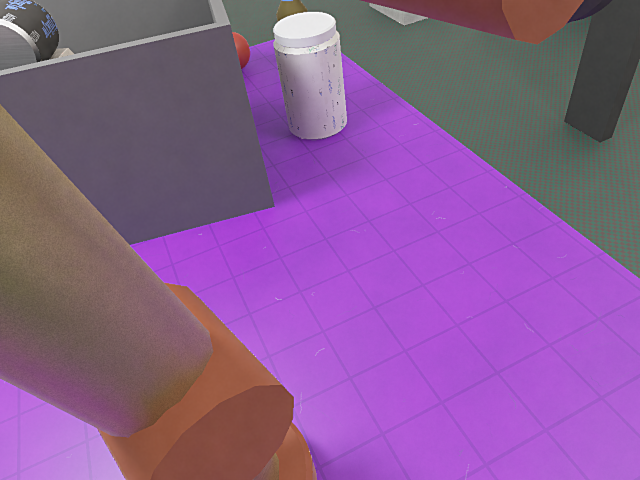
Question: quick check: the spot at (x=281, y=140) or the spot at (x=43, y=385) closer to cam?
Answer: The spot at (x=43, y=385)

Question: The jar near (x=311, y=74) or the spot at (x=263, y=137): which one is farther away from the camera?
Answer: The spot at (x=263, y=137)

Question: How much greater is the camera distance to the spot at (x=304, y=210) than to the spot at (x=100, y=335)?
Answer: ~41.9cm

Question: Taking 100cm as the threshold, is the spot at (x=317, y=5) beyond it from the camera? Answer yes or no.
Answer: Yes

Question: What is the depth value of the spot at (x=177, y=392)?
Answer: ~20.3cm

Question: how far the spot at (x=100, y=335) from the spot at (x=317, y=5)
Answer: ~326.1cm

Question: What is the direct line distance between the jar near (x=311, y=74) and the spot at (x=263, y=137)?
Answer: ~13.4cm

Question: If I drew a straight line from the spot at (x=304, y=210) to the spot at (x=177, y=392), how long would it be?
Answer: ~39.3cm

